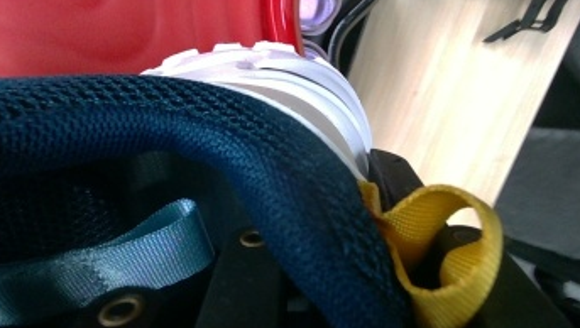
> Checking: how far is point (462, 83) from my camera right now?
46.2cm
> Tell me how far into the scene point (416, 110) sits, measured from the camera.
48.0cm
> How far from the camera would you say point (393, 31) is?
47.0cm
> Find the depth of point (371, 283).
6.2cm
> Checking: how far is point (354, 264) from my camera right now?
6.3cm
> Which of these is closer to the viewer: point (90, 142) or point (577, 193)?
point (90, 142)
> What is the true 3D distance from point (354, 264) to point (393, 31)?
46.6cm
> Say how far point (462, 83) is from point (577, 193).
26.8cm
